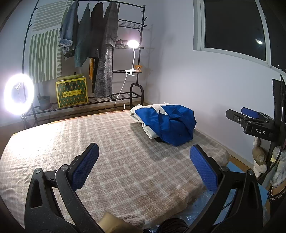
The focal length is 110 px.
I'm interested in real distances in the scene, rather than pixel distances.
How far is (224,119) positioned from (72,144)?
3.784 ft

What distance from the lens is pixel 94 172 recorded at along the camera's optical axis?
287mm

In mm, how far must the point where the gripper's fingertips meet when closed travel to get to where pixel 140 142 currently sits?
344

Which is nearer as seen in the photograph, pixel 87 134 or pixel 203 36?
pixel 87 134

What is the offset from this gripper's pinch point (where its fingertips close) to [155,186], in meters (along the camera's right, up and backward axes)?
(0.038, -0.181, -0.141)

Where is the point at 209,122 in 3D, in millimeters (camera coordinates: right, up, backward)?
(680, -89, -984)

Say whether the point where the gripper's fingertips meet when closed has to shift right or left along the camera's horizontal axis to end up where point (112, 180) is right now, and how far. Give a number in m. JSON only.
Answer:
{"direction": "left", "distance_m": 0.091}

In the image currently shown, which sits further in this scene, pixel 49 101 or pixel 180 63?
pixel 180 63

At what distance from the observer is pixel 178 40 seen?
42.85 inches

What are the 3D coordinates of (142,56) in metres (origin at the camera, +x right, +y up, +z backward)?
(-0.002, 0.925, -1.604)

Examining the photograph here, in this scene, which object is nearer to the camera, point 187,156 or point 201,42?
point 187,156

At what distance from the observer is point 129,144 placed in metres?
0.443

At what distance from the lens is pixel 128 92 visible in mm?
1579

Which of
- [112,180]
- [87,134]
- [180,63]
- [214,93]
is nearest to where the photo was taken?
[112,180]

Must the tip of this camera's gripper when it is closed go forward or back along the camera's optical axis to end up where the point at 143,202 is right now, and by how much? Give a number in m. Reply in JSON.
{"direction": "forward", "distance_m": 0.089}

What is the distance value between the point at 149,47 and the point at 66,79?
133.7 cm

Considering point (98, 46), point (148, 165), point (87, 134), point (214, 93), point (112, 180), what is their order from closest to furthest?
point (112, 180) < point (148, 165) < point (87, 134) < point (98, 46) < point (214, 93)

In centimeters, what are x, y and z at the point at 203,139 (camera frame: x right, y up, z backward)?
(31.7, -13.7, -50.8)

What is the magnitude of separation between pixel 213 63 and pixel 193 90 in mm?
391

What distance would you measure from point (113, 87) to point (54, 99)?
870 millimetres

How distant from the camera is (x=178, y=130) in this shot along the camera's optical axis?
0.478 meters

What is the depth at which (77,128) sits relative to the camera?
0.492 m

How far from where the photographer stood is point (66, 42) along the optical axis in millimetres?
538

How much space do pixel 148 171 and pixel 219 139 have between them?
37.09 inches

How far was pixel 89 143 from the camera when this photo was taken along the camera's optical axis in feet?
1.353

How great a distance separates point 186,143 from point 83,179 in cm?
48.5

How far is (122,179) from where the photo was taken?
11.22 inches
